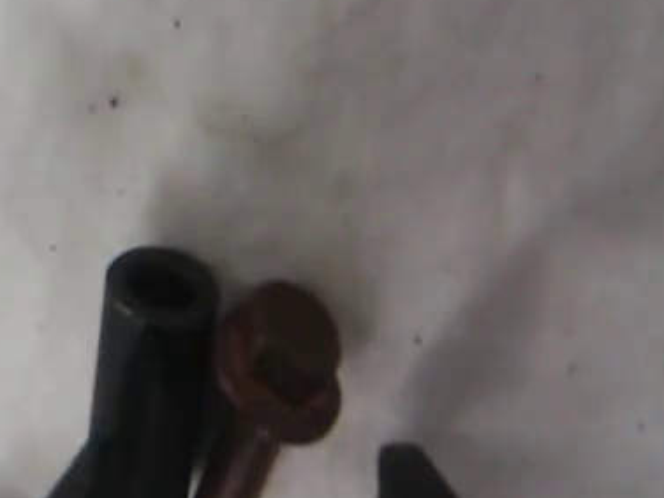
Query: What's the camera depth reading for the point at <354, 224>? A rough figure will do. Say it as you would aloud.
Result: eleven centimetres
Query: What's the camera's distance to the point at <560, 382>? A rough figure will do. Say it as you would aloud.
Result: twelve centimetres
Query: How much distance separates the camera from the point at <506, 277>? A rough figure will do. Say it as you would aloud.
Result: eleven centimetres
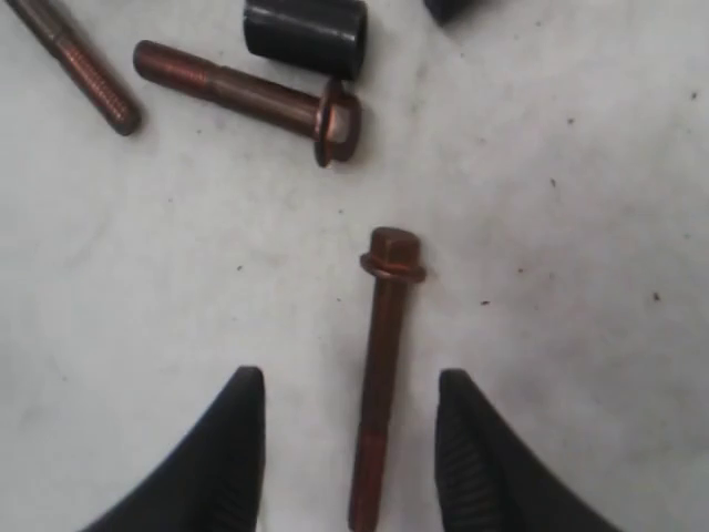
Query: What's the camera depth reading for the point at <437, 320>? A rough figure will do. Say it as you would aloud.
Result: fifteen centimetres
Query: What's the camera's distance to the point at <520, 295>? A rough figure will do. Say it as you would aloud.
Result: fifteen centimetres
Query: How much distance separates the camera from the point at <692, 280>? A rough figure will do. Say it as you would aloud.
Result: fourteen centimetres
